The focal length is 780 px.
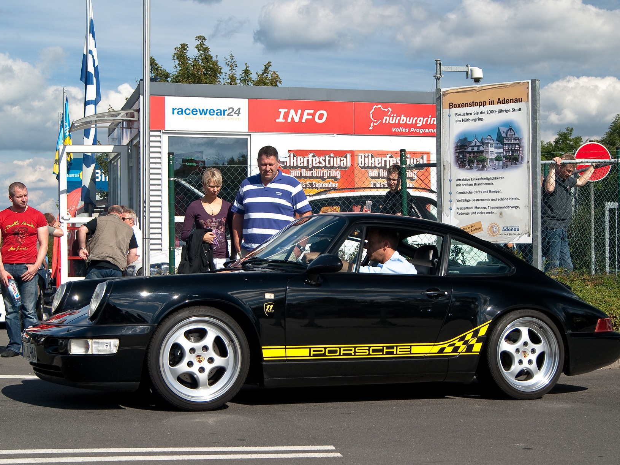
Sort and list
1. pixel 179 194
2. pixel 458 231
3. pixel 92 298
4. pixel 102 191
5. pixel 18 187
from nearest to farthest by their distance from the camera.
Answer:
pixel 92 298 → pixel 458 231 → pixel 18 187 → pixel 179 194 → pixel 102 191

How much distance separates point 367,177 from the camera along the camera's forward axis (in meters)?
18.6

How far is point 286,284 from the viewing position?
5353 millimetres

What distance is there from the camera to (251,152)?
18.6 meters

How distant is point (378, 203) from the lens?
11.4 metres

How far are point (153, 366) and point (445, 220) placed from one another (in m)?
5.28

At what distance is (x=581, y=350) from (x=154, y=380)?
3.31m

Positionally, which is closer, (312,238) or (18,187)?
(312,238)

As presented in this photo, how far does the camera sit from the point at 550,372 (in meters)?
6.04

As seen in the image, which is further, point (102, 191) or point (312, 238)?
point (102, 191)

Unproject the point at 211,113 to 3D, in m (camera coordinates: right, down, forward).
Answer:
(-2.31, -2.78, 18.21)

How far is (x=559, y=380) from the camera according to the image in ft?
23.5

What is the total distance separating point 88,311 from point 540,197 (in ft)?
18.3

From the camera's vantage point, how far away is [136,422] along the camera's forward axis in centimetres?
492

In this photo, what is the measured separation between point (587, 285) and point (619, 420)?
401 cm

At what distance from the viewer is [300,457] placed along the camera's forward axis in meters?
4.20

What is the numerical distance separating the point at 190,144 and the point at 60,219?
17.7 ft

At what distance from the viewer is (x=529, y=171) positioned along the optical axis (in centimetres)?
899

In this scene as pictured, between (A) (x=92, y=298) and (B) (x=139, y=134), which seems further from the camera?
(B) (x=139, y=134)

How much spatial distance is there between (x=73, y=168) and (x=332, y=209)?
8.90 meters

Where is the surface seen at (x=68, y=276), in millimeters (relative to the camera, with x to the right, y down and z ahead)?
(-4251, 771, 13700)

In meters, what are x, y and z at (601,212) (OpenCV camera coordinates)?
(4.30, -0.30, 11.45)

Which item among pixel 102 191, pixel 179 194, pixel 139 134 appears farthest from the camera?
pixel 102 191
